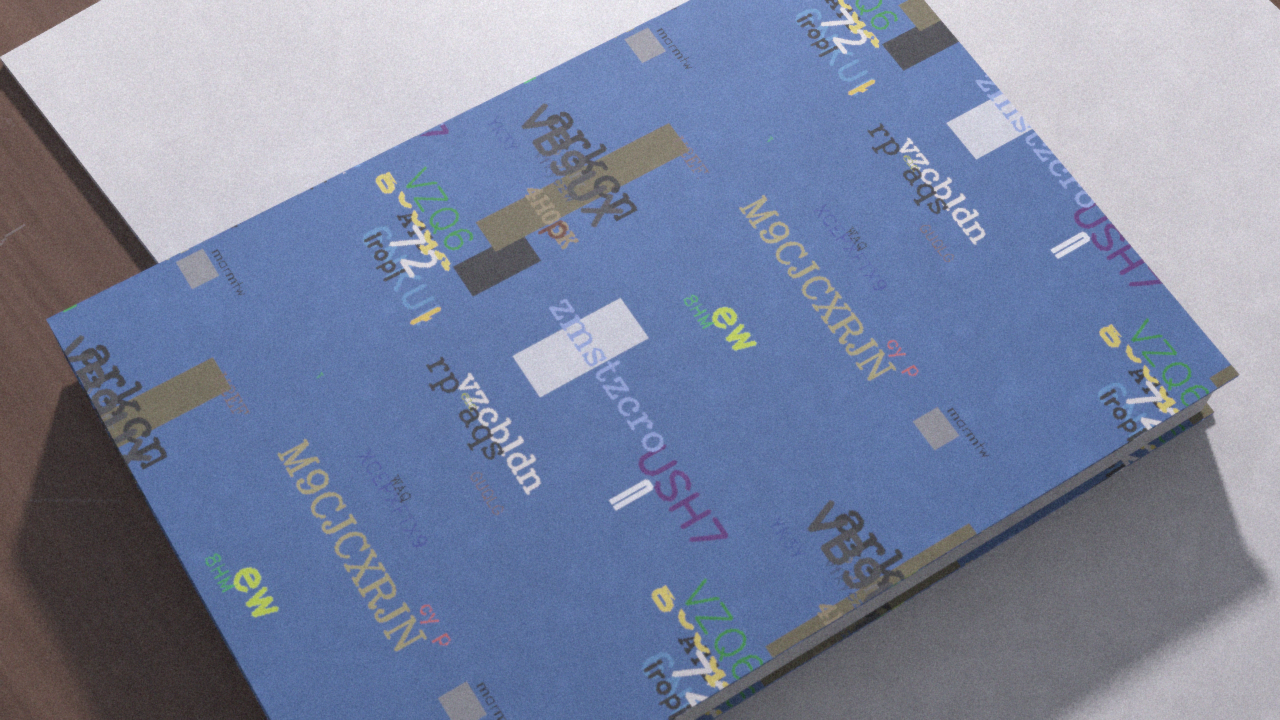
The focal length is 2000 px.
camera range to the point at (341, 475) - 34.7 centimetres.
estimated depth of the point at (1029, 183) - 37.8 centimetres.
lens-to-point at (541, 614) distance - 33.6 centimetres.
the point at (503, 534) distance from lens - 34.3 centimetres.
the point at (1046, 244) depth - 37.2 centimetres.
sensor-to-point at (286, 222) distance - 36.9 centimetres.
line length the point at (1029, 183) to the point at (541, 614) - 12.5 centimetres.
